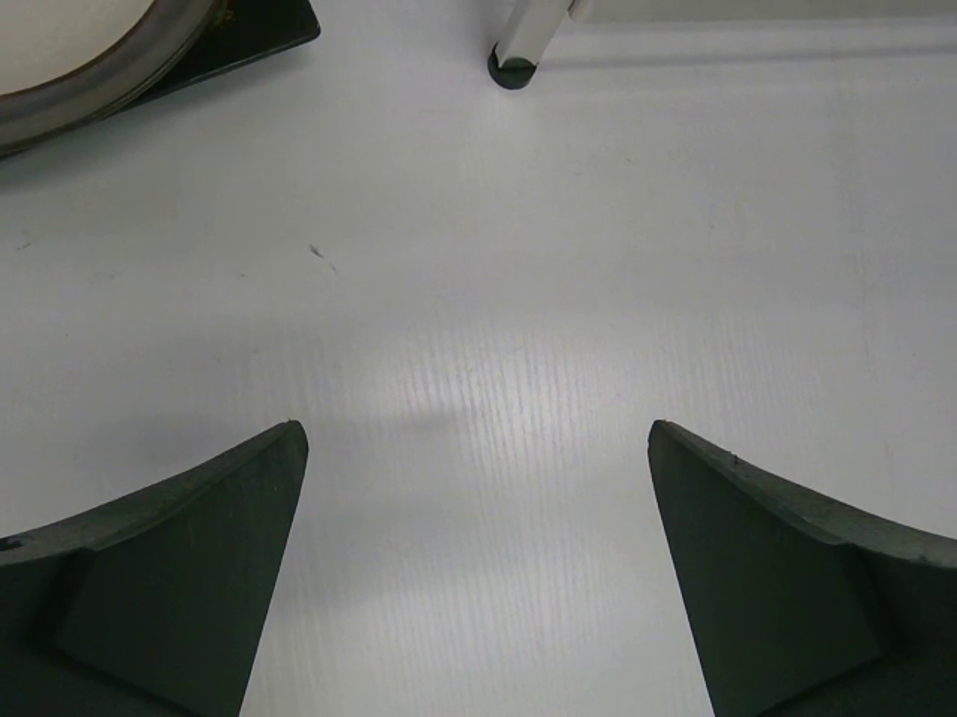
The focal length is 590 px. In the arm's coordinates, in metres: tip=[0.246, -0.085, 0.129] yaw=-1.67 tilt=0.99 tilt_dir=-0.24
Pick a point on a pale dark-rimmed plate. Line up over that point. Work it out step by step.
Pale dark-rimmed plate: pixel (97, 88)
Where the gripper would land: (421, 429)
Offset right in the picture ≈ -0.124 m
Offset up in the picture ≈ 0.122 m
Picture right, in the arm's axes = (cos(yaw), sin(yaw)) = (cos(-1.67), sin(-1.67)) = (-0.099, -0.995)
Picture up, in the arm's axes = (-sin(yaw), cos(yaw)) = (0.995, -0.099)
Move = offset right × picture right + offset up × picture up = -0.124 × (-0.099, -0.995) + 0.122 × (0.995, -0.099) = (0.134, 0.111) m
Target = tip + move = (0.246, -0.085) + (0.134, 0.111) = (0.380, 0.026) m
Distance to move = √(0.134² + 0.111²) = 0.174 m
Lined up to begin with (within 0.02 m)? 0.174 ≥ 0.02, so no
